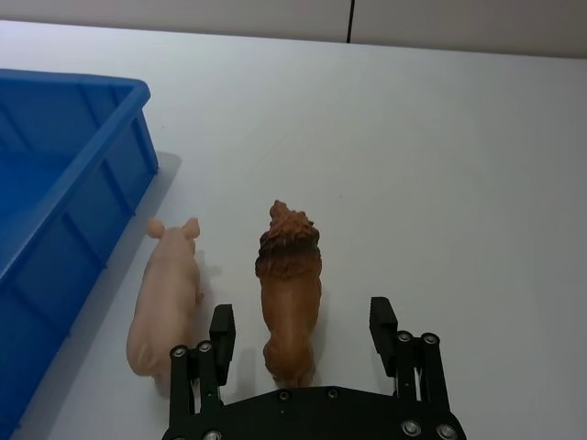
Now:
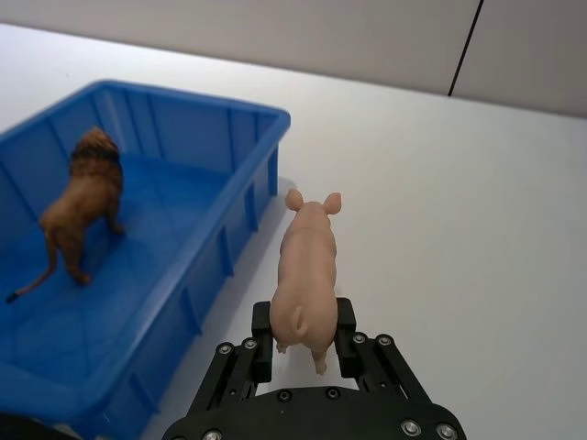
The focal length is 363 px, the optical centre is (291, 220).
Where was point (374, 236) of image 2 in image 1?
[260, 202]
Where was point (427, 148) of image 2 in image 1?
[321, 101]
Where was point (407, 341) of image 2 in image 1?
hidden
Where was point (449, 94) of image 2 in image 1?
[348, 41]
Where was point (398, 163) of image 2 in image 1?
[289, 121]
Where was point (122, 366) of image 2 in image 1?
out of view
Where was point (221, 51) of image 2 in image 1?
[100, 17]
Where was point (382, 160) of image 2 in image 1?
[273, 120]
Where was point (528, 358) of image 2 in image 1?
[404, 301]
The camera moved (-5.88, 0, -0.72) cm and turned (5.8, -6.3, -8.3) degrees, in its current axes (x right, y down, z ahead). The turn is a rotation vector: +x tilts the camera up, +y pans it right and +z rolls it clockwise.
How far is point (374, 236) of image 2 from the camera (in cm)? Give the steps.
In image 1: (260, 202)
Lens distortion: small
With the camera's turn undone = (260, 202) rotated by (-5.8, 6.3, 8.3) degrees = (300, 237)
Shift in x = 300 - 374 = -74 px
Pixels from centre = 300 - 291 = 9 px
Depth = (focal length * move right - pixels from centre * move ahead) / shift = (363 * (-5.88) - 9 * (-0.72)) / (-74) = (-2134.44 - (-6.48)) / (-74) = -2127.96 / (-74) = 28.8 cm
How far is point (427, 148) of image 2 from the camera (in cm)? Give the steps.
In image 1: (321, 101)
Lens distortion: small
With the camera's turn undone = (321, 101) rotated by (-5.8, 6.3, 8.3) degrees = (374, 147)
Shift in x = 374 - 427 = -53 px
Pixels from centre = 374 - 291 = 83 px
Depth = (focal length * move right - pixels from centre * move ahead) / shift = (363 * (-5.88) - 83 * (-0.72)) / (-53) = (-2134.44 - (-59.76)) / (-53) = -2074.68 / (-53) = 39.1 cm
